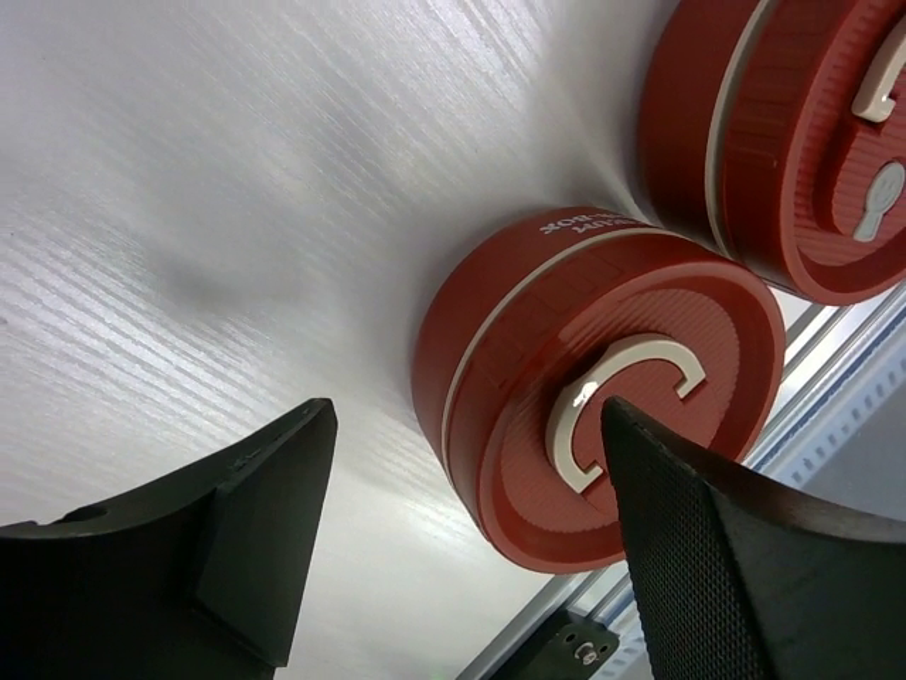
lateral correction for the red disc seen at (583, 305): right
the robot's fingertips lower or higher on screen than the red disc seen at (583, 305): lower
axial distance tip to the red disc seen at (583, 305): 1.6 centimetres
